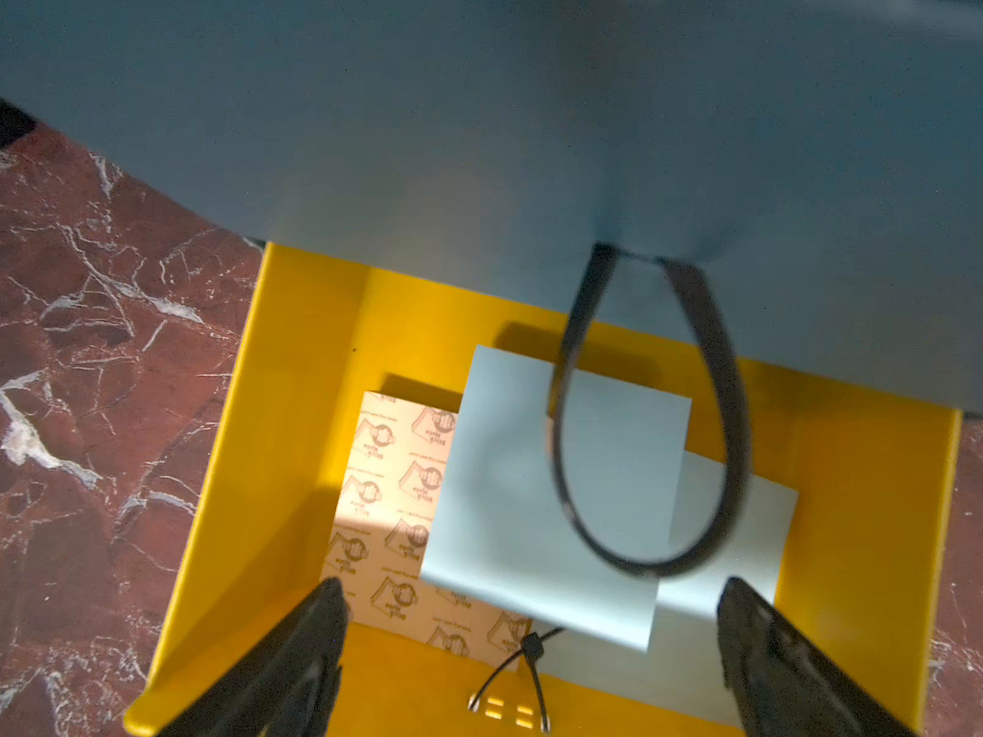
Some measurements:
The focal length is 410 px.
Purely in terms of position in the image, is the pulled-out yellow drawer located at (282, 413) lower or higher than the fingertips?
higher
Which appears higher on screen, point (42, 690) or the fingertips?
the fingertips
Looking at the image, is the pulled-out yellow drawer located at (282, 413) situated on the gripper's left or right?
left
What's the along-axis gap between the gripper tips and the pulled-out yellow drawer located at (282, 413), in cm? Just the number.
4.7
